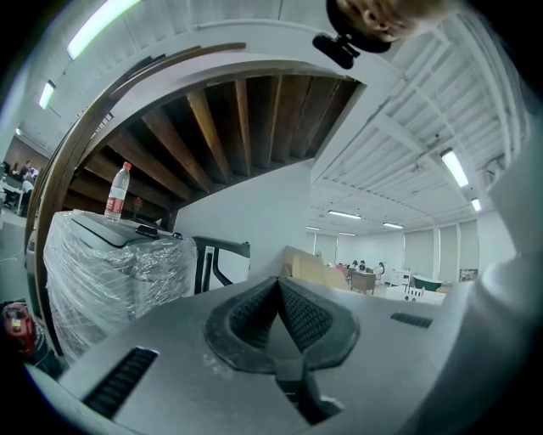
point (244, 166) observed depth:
131.9 centimetres
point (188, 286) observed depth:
43.3 centimetres
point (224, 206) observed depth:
148.1 centimetres
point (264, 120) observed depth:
87.1 centimetres
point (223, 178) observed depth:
135.8 centimetres
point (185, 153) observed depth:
83.6 centimetres
